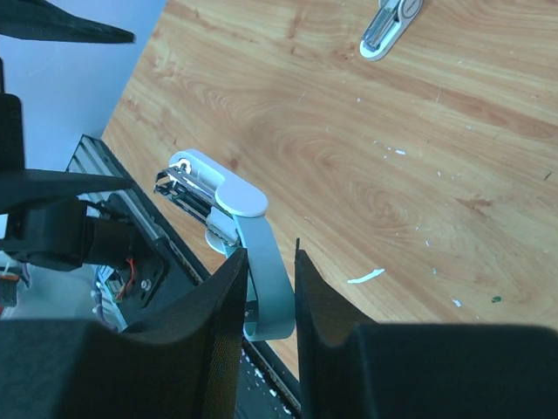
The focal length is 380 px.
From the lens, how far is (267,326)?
13.9 centimetres

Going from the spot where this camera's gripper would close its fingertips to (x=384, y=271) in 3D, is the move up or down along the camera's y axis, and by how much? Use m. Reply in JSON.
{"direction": "down", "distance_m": 0.030}

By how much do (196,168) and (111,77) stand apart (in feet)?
1.991

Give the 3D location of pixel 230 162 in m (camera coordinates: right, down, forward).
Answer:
(-0.056, -0.054, 0.439)

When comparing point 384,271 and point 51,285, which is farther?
point 51,285

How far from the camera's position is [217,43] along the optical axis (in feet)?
1.661

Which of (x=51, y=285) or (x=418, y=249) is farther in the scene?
(x=51, y=285)

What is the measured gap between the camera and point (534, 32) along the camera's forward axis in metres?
0.262

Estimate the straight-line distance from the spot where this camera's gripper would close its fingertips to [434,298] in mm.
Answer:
172

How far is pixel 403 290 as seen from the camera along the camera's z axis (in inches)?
11.20

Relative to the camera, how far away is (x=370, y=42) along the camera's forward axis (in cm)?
33.5

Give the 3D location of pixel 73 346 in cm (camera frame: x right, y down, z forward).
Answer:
(-1.8, 1.2, 3.2)

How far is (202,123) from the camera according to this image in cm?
49.0

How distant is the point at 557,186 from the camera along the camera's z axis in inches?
9.26

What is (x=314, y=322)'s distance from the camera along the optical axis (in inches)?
3.01

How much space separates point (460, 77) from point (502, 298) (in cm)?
16.9

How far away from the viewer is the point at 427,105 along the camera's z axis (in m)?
0.302

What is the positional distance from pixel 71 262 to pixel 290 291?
15.26 inches

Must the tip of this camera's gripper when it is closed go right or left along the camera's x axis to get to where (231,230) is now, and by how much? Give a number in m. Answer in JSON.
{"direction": "left", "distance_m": 0.019}

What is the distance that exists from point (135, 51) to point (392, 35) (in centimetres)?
53.6

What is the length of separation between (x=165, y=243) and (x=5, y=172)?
1.055 ft

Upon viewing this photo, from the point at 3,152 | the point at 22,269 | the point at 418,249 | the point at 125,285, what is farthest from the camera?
the point at 22,269

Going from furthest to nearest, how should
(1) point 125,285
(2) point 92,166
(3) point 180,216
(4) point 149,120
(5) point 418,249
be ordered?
(2) point 92,166
(4) point 149,120
(1) point 125,285
(3) point 180,216
(5) point 418,249

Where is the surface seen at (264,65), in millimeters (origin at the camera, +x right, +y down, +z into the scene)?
(-17, -169, 438)

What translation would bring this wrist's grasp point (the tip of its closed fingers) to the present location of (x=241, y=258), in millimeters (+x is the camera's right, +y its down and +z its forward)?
(-10, -2, -21)

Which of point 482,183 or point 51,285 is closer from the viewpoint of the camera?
point 482,183

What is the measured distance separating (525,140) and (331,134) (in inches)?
6.29
